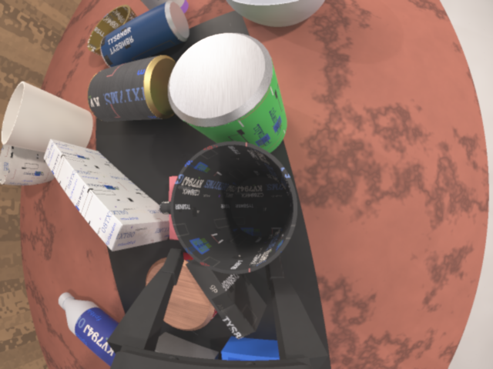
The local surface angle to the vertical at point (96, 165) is 0 degrees.
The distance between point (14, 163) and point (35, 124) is 0.10 m.
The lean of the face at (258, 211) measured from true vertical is 90 degrees.
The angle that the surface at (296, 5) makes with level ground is 86 degrees.
